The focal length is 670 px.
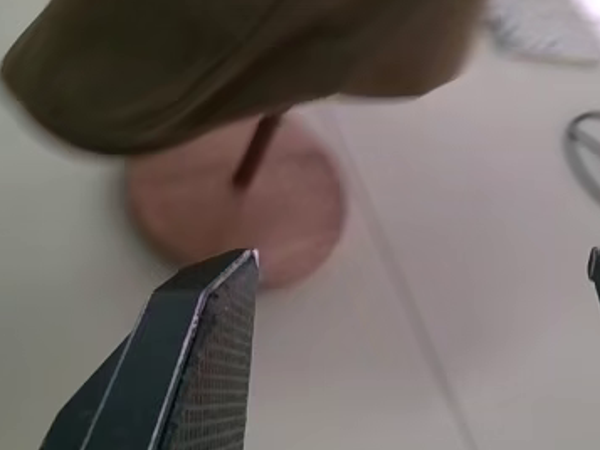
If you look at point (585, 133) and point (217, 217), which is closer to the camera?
point (217, 217)

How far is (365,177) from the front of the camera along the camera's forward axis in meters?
0.47

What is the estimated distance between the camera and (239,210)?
15.84 inches

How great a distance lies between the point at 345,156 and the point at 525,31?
0.30m

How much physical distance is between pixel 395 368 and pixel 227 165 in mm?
162

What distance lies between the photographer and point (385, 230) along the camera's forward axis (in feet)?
1.49

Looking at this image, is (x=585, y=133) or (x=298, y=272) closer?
(x=298, y=272)

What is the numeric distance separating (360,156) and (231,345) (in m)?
0.41

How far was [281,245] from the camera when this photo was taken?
1.318ft

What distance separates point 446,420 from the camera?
0.39 meters

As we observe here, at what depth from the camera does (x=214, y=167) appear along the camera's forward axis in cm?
41.2

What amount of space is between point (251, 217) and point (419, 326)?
0.13 meters

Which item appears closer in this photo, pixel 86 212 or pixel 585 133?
pixel 86 212

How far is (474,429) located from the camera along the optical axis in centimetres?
39.4

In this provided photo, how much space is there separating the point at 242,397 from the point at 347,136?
0.41 metres

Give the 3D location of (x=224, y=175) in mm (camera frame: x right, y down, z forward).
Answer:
(-46, -30, 412)

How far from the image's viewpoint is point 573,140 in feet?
1.97

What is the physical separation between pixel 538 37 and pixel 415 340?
39.7cm

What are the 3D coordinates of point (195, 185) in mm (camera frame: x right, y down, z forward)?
(-62, -23, 399)

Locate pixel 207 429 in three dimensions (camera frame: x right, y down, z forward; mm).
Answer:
(-10, 22, 72)

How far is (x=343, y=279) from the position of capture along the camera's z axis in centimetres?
42.0
